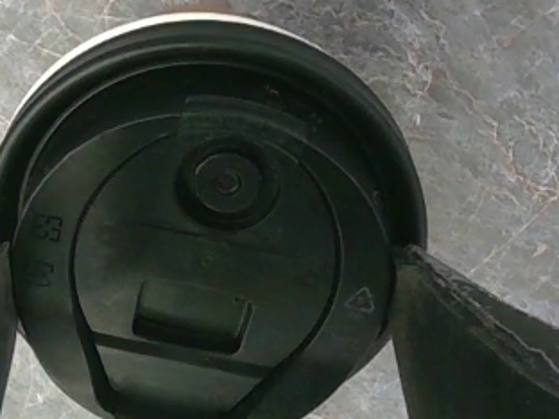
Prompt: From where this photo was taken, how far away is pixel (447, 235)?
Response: Approx. 279mm.

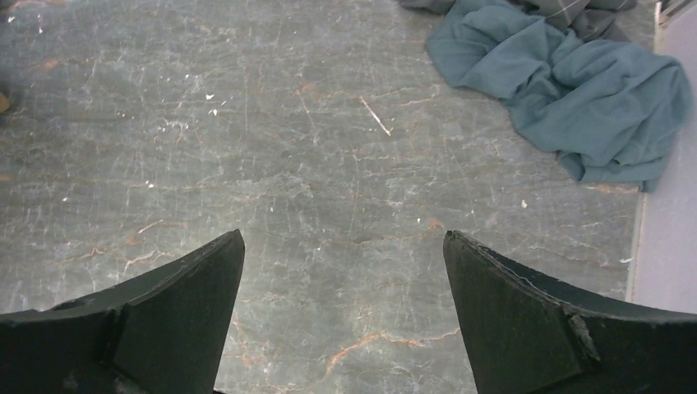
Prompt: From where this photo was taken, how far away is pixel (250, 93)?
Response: Approx. 492mm.

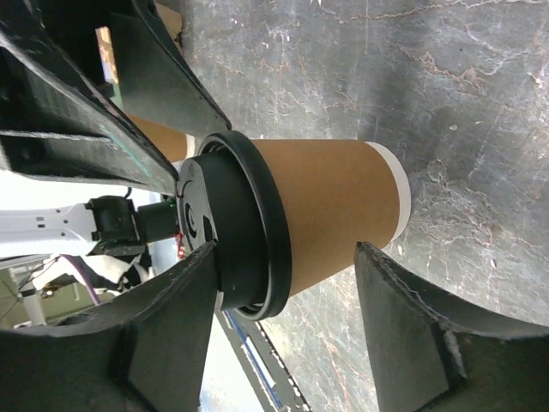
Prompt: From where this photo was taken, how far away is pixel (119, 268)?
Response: Approx. 1014mm.

